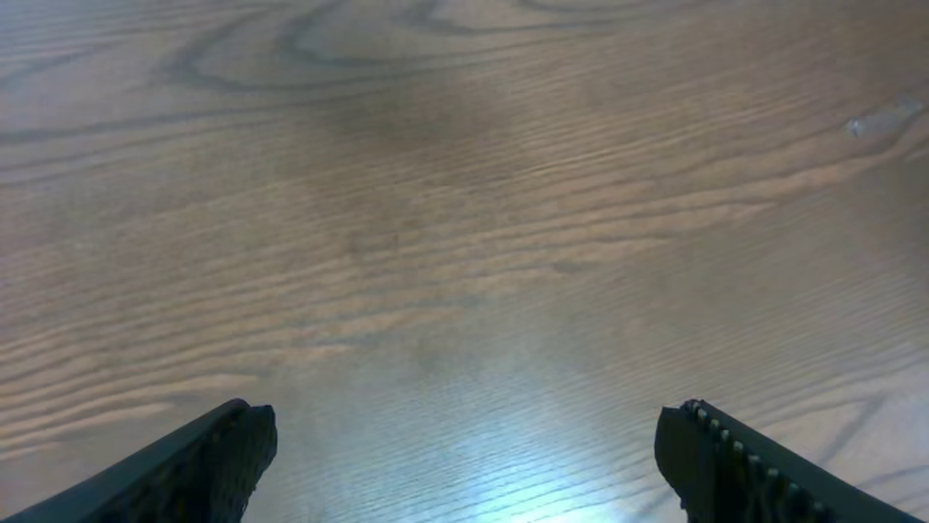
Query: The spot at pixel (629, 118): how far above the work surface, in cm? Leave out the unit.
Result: 0.0
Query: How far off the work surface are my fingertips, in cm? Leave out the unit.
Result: 27.1
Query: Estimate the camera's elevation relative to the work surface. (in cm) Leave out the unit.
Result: 37.0
